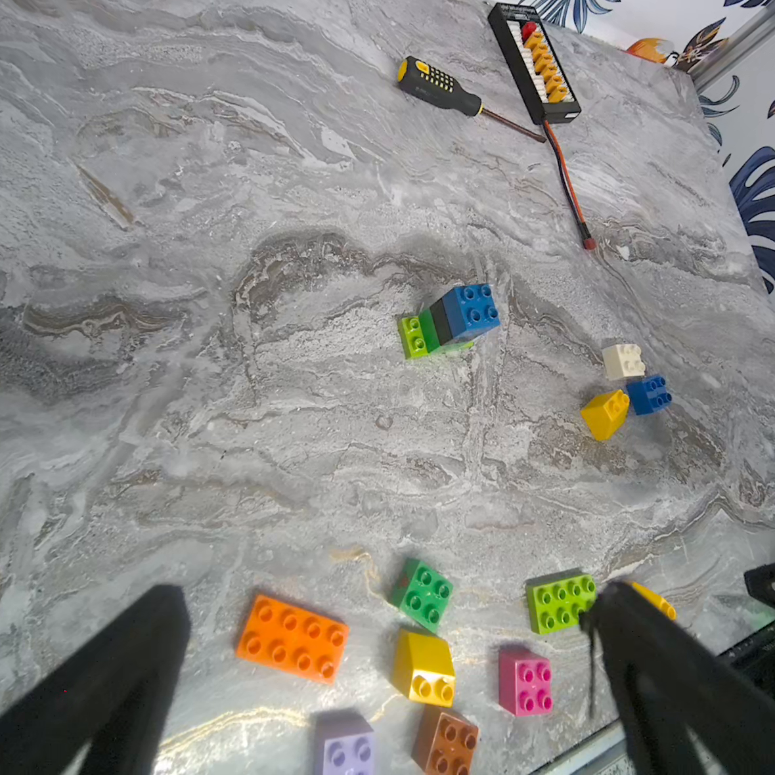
### Does the lime-green brick seen at (563,598) sit on the left-hand side of the gripper in this picture?
1: No 2: Yes
1: No

### Robot self-check: advance 8 centimetres in gripper direction; still short of the lime-green brick seen at (563,598)?
1: No 2: Yes
2: Yes

### Project the fingertip-to-lego seen at (295,642) vector onto the approach axis: how long is it?
1: 3.6 centimetres 2: 10.6 centimetres 3: 6.2 centimetres 4: 18.0 centimetres
2: 10.6 centimetres

### fingertips—the blue brick seen at (471,310) distance?
1: 10.9 centimetres 2: 36.7 centimetres 3: 16.3 centimetres 4: 24.5 centimetres
4: 24.5 centimetres

### the move, not forward, that aims the claw at the orange brick seen at (444,746)?
1: 3.3 centimetres to the right, then 24.8 centimetres down 2: 3.3 centimetres to the right, then 24.8 centimetres up 3: 3.3 centimetres to the left, then 24.8 centimetres down 4: 3.3 centimetres to the left, then 24.8 centimetres up
1: 3.3 centimetres to the right, then 24.8 centimetres down

### Gripper vs the lego seen at (295,642) in the camera picture: move up or move down to point straight at it?
1: up 2: down
2: down

### How far past the fingertips, in the pointing direction, is the orange brick seen at (444,746)?
1: 8.5 centimetres 2: 4.8 centimetres 3: 2.7 centimetres
1: 8.5 centimetres

### How far laterally do the gripper fingers have to travel to be aligned with the lego seen at (295,642)?
1: 6.0 centimetres to the left 2: 6.0 centimetres to the right
1: 6.0 centimetres to the left

